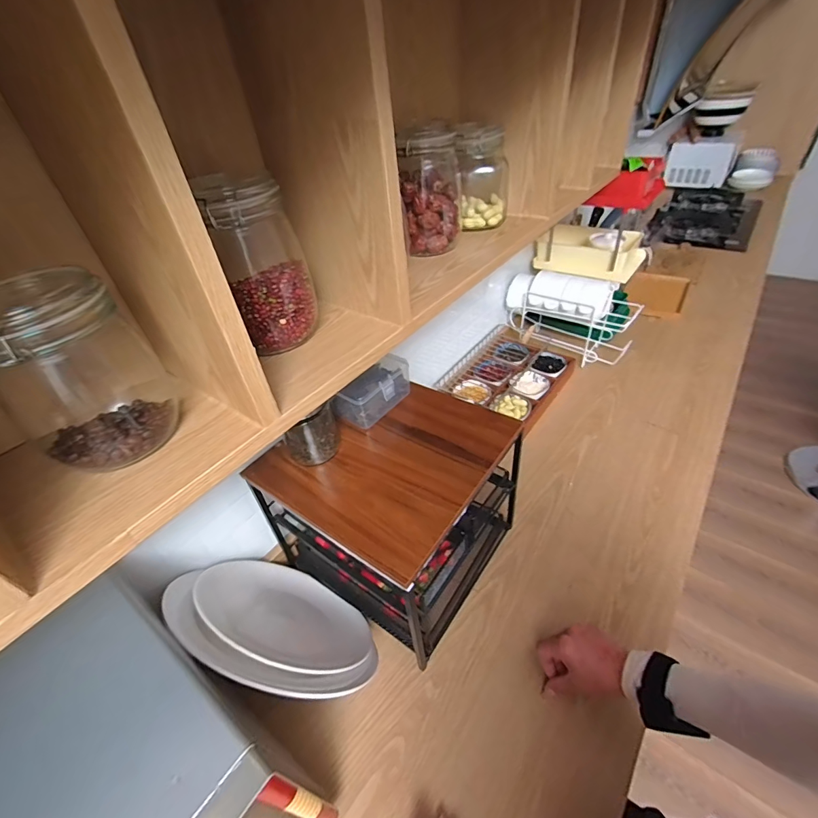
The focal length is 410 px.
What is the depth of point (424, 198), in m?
0.557
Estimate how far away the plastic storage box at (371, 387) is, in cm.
65.1
